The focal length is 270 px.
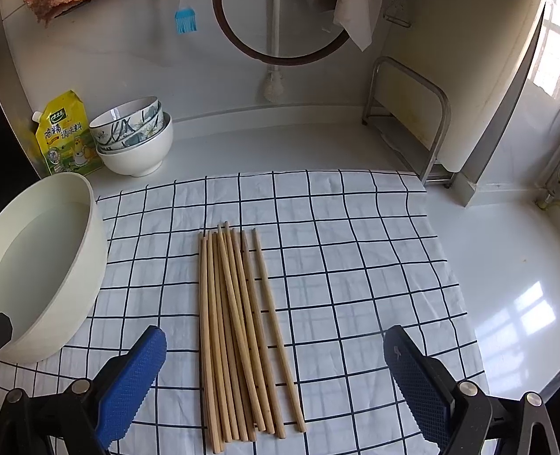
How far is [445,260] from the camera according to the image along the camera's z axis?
31.1 cm

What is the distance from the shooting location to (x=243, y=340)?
24.1 cm

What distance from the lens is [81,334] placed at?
0.24 m

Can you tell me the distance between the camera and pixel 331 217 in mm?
355

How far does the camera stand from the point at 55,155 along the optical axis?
15.04 inches

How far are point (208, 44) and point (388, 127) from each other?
1.209 feet

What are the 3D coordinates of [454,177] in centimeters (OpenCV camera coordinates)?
(30.1, -9.6, 39.8)

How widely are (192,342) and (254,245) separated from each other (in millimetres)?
134

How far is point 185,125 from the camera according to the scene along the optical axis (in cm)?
46.9

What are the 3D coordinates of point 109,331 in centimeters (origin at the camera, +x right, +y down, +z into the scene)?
(-19.4, 11.1, 24.6)

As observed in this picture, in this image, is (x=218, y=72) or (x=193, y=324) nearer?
(x=193, y=324)

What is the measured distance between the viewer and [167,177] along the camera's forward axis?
16.33 inches

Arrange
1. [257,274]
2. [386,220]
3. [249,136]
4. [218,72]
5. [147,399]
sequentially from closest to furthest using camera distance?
[147,399] → [257,274] → [386,220] → [218,72] → [249,136]

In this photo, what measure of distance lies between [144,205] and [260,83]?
11.65 inches

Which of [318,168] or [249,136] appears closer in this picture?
[318,168]

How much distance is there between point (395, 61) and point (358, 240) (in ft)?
1.05

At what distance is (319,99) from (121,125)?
0.36 metres

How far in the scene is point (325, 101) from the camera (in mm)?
500

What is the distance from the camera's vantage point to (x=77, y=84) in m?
0.34

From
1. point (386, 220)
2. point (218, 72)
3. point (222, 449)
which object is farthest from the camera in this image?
point (218, 72)

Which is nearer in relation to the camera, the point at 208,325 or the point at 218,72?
the point at 208,325

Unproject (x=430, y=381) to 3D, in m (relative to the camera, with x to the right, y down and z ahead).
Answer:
(0.048, 0.046, 0.065)

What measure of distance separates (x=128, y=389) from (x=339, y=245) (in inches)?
11.32
